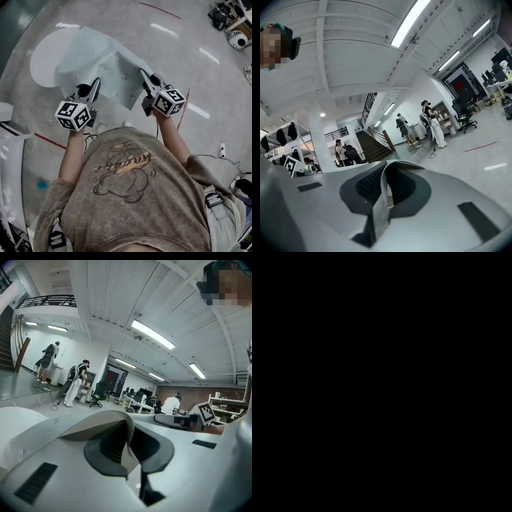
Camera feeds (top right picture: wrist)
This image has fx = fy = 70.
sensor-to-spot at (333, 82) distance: 1.6 m
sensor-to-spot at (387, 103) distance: 4.3 m
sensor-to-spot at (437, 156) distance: 1.7 m
